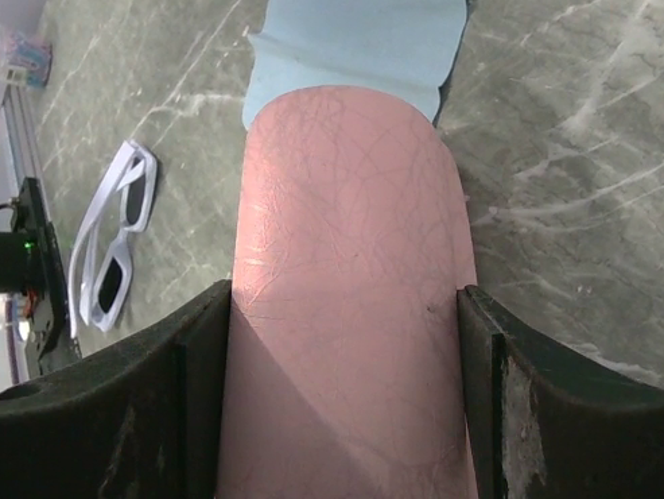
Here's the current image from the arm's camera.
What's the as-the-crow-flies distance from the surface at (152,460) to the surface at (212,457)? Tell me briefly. About 0.032 m, straight-line.
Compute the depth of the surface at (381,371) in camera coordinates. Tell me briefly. Close to 0.124 m.
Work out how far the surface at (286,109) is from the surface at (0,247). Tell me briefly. Roughly 0.480 m in a straight line.
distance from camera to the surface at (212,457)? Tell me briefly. It's 0.123 m away.
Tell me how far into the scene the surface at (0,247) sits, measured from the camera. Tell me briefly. It's 0.530 m away.
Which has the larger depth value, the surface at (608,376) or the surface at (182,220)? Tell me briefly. The surface at (182,220) is further away.
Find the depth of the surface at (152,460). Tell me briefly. 0.094 m, roughly.
